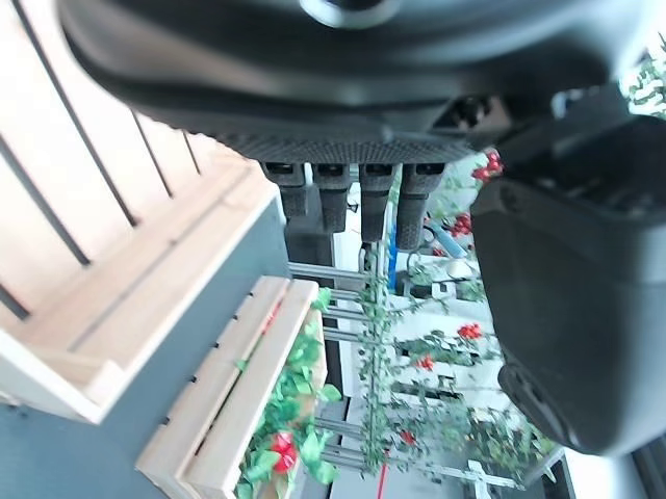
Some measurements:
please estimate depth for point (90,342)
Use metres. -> approx. 0.276 meters
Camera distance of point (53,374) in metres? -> approx. 0.208 meters
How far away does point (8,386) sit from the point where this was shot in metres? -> approx. 0.209 meters
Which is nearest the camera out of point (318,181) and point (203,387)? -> point (318,181)
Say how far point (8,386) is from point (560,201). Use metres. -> approx. 0.324 meters
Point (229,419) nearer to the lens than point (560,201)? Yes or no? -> no
